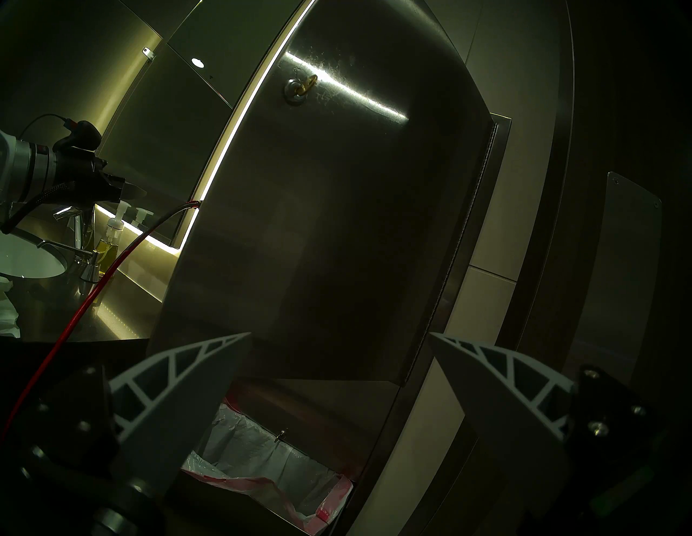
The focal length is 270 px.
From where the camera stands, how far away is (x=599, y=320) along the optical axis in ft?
0.598

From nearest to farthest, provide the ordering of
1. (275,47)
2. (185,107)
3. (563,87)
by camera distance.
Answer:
(563,87) → (275,47) → (185,107)

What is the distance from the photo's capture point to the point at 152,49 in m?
0.865

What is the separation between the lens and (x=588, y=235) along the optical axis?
19.4cm

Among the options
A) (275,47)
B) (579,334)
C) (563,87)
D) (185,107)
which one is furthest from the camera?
(185,107)

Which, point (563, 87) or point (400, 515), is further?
point (400, 515)

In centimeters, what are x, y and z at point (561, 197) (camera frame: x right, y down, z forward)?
(19.5, -6.0, 20.5)

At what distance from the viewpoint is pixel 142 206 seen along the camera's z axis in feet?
2.174

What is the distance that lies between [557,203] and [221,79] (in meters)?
0.799

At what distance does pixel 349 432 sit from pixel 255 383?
24.1 centimetres

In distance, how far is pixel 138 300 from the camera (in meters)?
0.610

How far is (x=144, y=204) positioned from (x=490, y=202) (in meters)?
0.832

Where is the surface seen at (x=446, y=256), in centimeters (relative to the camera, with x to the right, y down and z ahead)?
(18.1, -1.6, 44.4)

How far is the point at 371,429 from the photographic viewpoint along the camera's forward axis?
49.0 centimetres

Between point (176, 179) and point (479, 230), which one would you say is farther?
point (176, 179)

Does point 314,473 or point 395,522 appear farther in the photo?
point 314,473

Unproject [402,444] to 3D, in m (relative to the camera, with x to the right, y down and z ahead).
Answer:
(0.105, 0.309, 0.424)

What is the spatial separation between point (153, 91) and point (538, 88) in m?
1.126

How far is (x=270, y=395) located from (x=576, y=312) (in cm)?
58.4

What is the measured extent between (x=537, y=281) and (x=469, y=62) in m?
0.557

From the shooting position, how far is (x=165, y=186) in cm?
63.4

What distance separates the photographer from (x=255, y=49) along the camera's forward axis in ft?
1.997

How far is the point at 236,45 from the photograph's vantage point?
2.112 ft
